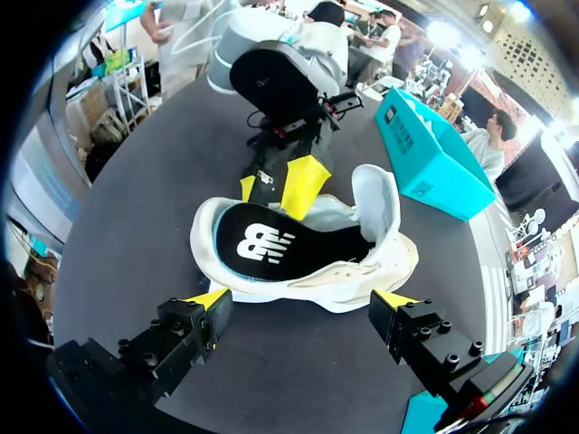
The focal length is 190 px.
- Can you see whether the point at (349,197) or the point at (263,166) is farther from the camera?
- the point at (349,197)
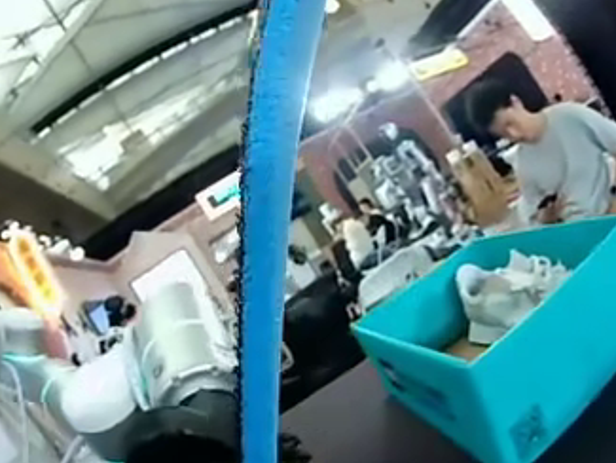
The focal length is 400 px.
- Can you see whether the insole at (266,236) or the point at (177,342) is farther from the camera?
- the point at (177,342)
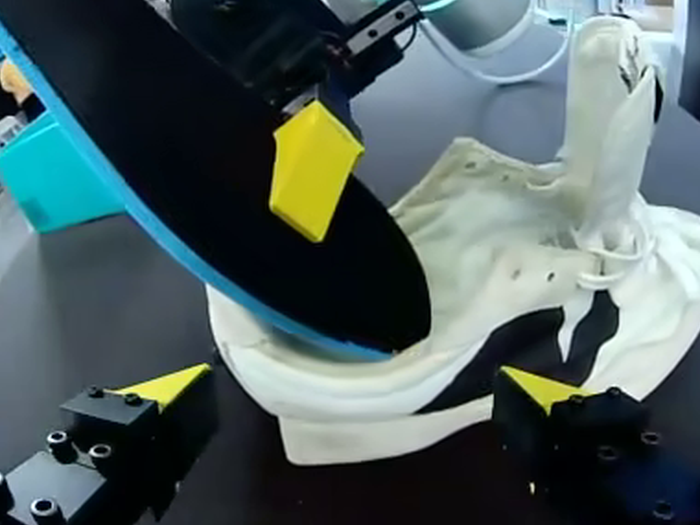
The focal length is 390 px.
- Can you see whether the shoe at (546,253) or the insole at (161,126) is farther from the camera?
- the shoe
